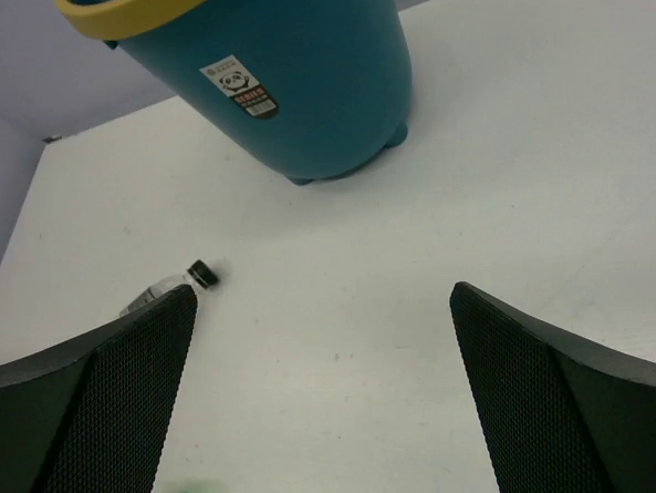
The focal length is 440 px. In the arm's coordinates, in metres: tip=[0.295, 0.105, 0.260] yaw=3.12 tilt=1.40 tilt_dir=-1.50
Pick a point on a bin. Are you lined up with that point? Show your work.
Bin: pixel (288, 52)
Going straight down, the gripper lands at: (468, 391)
Error right in the image ≈ -0.054 m
Error up in the image ≈ 0.201 m
Image right, in the arm's axes = (cos(yaw), sin(yaw)) = (cos(3.12), sin(3.12)) = (-1.000, 0.022)
Image up, in the arm's axes = (-sin(yaw), cos(yaw)) = (-0.022, -1.000)
Move = error right × image right + error up × image up = -0.054 × (-1.000, 0.022) + 0.201 × (-0.022, -1.000) = (0.050, -0.202) m
New position = tip + move = (0.295, 0.105) + (0.050, -0.202) = (0.345, -0.097) m
Distance to move = √(0.050² + (-0.202)²) = 0.208 m
Lined up (within 0.02 m)? 0.208 ≥ 0.02, so no
